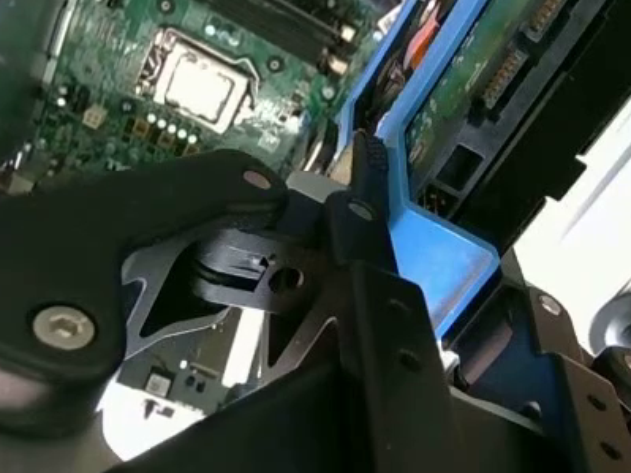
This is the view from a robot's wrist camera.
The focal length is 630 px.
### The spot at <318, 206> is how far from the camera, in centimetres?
12.2 centimetres.

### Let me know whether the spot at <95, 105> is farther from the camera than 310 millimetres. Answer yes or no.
Yes.

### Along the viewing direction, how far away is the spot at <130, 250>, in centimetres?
The spot at <130, 250> sits about 8.8 centimetres away.

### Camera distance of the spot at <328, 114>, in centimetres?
Approximately 42.4 centimetres.

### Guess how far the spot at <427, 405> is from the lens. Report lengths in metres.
It's 0.077 metres away.

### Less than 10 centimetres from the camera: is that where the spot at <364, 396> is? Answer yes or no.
Yes.

